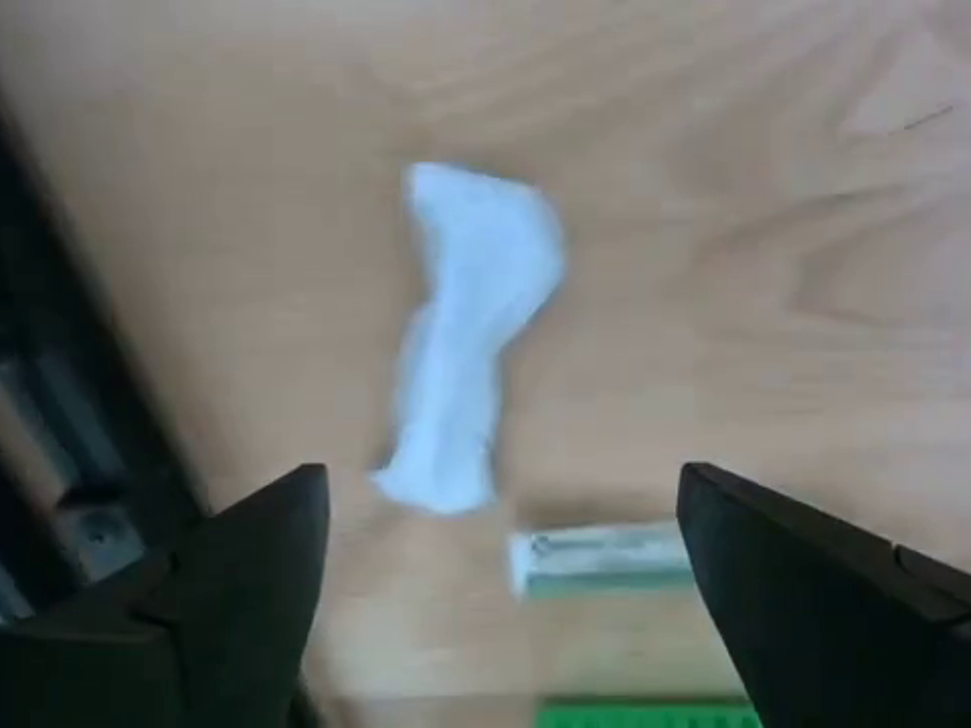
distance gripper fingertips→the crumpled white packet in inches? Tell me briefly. Distance is 1.3 in.
